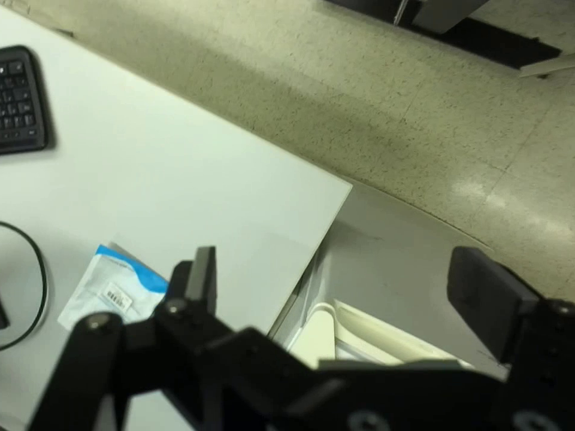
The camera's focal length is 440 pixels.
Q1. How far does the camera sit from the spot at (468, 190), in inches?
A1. ~51 inches

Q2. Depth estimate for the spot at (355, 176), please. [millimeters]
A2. ~1372 millimeters

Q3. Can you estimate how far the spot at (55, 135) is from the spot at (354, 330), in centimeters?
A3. ~55 centimeters

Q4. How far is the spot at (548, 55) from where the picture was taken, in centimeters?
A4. ~116 centimeters

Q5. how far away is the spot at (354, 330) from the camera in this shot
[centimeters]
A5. ~52 centimeters

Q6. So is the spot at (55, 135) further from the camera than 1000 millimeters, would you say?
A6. no

